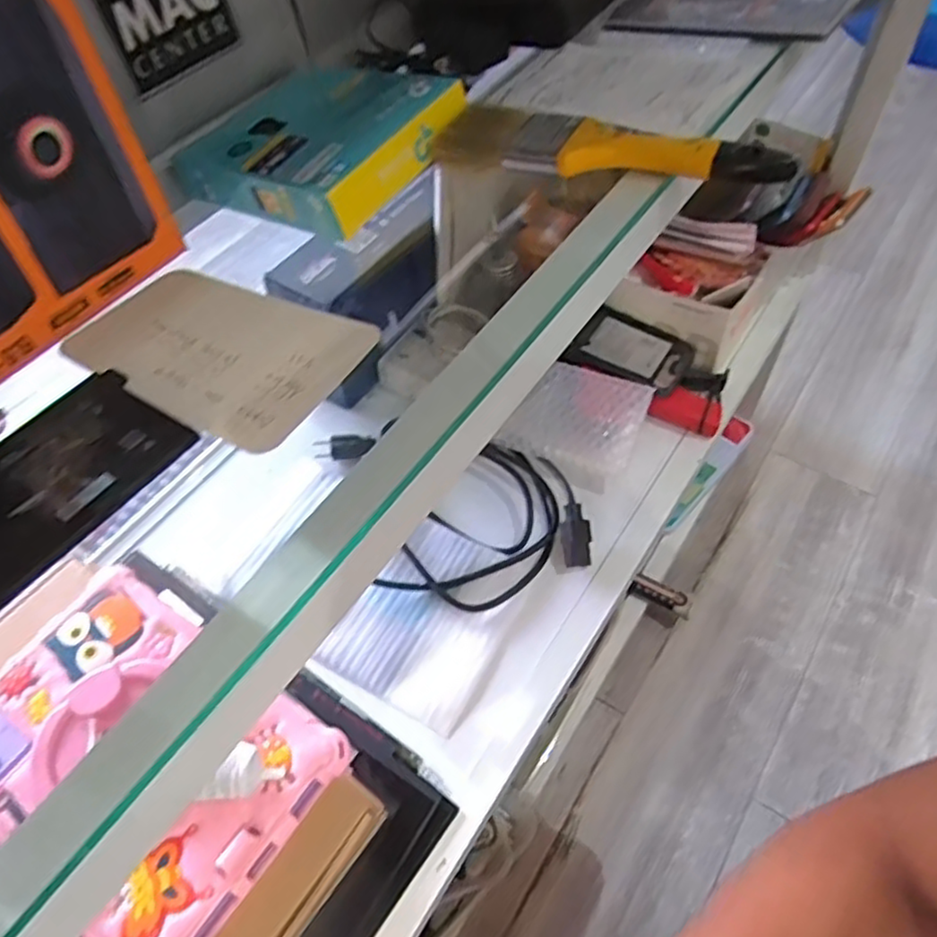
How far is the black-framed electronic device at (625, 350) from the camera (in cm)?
66.1
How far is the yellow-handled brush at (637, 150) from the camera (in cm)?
39.0
